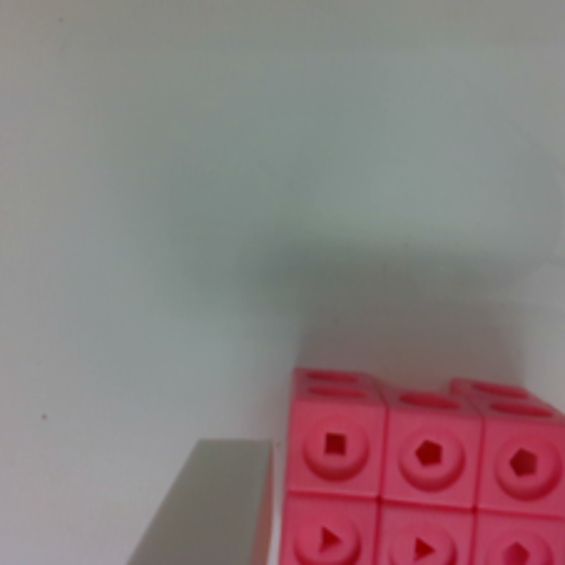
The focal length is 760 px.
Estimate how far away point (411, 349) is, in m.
0.22
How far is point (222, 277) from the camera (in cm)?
21.4
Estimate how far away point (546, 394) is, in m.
0.22
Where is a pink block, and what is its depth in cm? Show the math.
Pixel: (434, 429)
Opposite edges: (386, 444), (478, 453)
Span in pixels = √((478 − 386)² + (453 − 444)²) = 92 px
Real span ≈ 2.1 cm
Distance from the camera = focal length × real span ÷ span in pixels = 760 × 2.1 ÷ 92 = 17.3 cm
